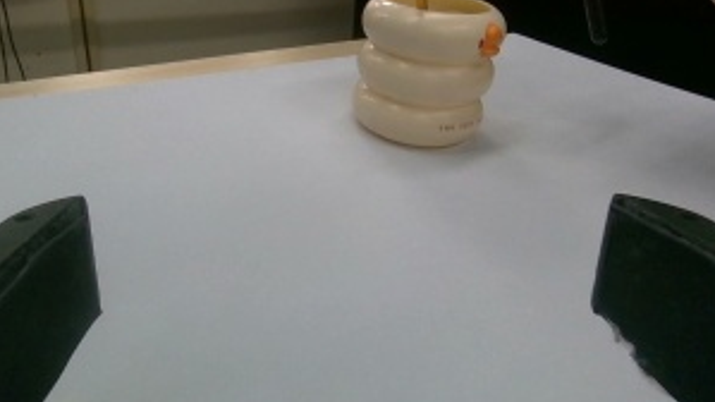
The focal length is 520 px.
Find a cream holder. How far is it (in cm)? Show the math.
Pixel: (426, 72)
Edge pixels: (358, 60), (494, 76)
Size in pixels = √((494 − 358)² + (76 − 60)²) = 137 px
Real size ≈ 9.7 cm
Distance = focal length × real size / size in pixels = 520 × 9.7 / 137 = 36.8 cm
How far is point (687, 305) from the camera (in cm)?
7.9
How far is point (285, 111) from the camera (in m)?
0.430
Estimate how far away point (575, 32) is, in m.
1.150
